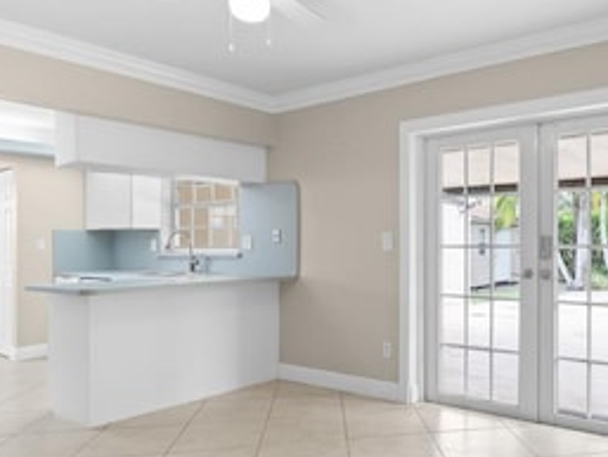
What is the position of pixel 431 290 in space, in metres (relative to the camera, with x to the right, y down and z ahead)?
(1.00, 0.47, 4.19)

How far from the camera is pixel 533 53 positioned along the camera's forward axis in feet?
11.5

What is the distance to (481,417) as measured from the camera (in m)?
3.67

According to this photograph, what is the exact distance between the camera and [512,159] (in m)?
3.75

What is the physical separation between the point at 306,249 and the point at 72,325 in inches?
71.5

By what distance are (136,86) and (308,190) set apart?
1467mm

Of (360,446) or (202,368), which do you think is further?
(202,368)

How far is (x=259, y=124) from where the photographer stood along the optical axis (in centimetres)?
516

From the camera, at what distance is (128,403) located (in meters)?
4.18

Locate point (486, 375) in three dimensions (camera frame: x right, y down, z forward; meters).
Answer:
(1.33, 1.06, 3.85)

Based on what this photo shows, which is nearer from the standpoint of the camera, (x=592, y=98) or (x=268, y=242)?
(x=592, y=98)

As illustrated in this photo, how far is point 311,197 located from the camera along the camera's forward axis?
496 cm

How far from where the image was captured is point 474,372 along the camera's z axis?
393cm

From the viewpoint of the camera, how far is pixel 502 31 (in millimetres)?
3441

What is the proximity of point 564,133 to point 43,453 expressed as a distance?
3.64 m

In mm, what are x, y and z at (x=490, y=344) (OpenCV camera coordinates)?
(1348, 829, 3824)

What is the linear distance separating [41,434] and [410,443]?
2324 mm

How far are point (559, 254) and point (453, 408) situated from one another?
4.51ft

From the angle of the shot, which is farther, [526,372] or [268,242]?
[268,242]

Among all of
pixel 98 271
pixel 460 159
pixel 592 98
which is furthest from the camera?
pixel 98 271

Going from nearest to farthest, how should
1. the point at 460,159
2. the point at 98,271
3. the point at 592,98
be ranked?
the point at 592,98, the point at 460,159, the point at 98,271

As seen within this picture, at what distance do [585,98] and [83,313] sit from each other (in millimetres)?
3445

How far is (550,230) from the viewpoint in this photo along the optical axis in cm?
348
